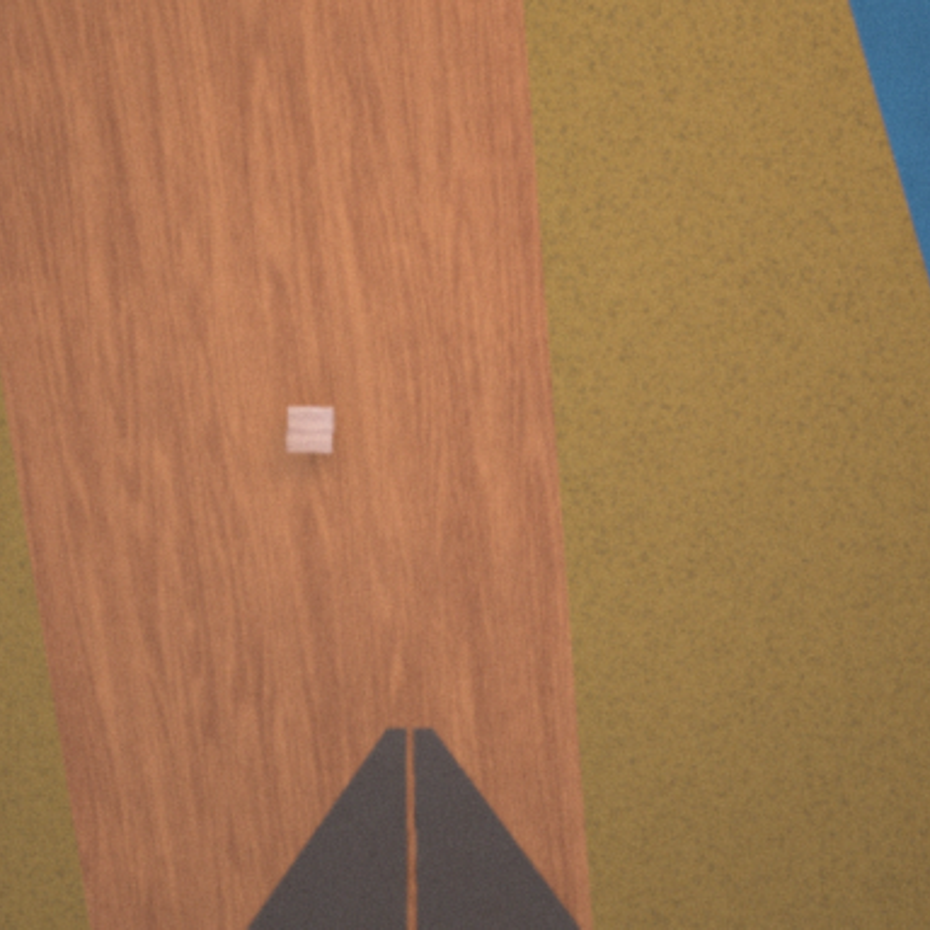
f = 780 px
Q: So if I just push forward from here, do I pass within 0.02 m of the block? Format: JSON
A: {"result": false}
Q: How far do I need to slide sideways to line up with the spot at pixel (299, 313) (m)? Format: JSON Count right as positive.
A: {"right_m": -0.050}
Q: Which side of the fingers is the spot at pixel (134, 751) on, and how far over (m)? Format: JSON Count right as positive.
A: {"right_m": -0.137}
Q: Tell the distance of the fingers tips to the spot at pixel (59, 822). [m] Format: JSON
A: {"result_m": 0.348}
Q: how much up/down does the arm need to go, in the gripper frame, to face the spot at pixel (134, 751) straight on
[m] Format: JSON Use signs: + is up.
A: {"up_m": -0.128}
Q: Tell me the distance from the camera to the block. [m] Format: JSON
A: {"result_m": 0.348}
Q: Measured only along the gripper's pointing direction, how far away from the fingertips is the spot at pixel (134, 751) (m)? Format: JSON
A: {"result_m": 0.248}
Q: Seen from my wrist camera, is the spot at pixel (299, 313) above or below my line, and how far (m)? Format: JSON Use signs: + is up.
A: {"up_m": 0.089}
